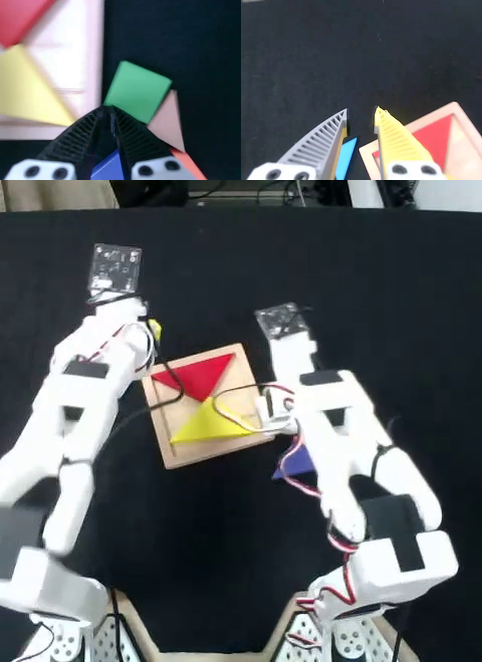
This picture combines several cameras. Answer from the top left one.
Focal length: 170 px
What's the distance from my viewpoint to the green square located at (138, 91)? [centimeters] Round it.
About 12 cm
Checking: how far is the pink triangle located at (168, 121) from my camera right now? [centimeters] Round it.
About 13 cm
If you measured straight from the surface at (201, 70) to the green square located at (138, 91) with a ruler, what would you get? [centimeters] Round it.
About 5 cm
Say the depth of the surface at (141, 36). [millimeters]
About 117 mm
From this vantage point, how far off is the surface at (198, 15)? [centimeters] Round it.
About 11 cm
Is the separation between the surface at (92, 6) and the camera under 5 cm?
No
